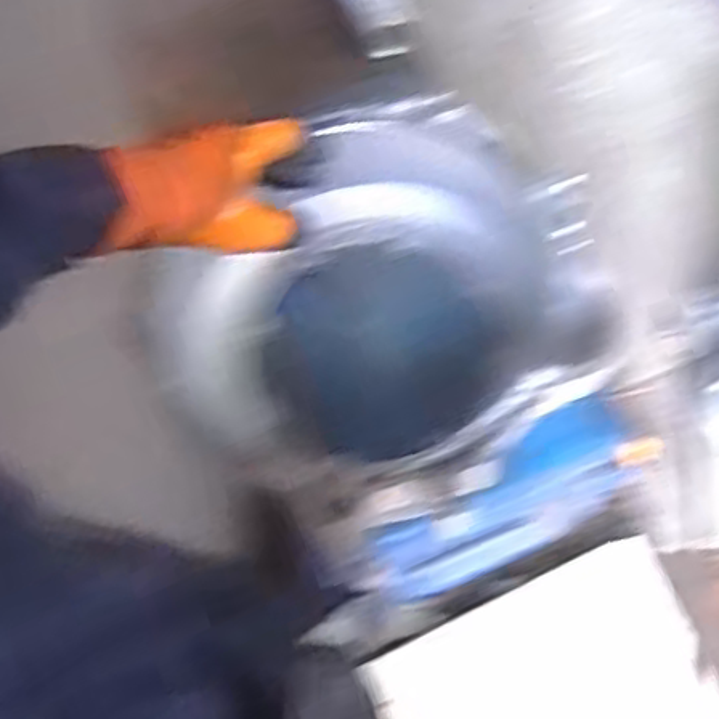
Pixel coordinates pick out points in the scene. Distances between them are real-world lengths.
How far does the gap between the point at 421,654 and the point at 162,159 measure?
0.552 metres

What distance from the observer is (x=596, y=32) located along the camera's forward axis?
3.928 ft

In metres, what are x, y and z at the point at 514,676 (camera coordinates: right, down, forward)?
(0.145, 0.287, 0.884)

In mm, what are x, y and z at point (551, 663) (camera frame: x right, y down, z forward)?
(179, 277, 881)

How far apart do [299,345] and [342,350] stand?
0.036 m

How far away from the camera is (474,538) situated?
2.693ft

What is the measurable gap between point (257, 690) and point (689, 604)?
2.344 feet

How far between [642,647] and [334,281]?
0.438 m

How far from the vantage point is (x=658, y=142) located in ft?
3.617

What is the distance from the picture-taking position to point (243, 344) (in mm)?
807

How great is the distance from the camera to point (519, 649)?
891mm

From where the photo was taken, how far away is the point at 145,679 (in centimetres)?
29.9

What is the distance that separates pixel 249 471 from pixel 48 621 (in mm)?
351

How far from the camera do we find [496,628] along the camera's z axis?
0.903 meters

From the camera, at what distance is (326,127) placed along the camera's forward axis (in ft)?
2.552

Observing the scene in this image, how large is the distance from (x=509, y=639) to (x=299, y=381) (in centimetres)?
32.1

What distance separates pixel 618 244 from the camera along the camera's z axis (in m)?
1.126

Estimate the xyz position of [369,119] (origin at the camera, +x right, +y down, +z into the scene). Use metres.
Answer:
(0.009, -0.197, 0.767)
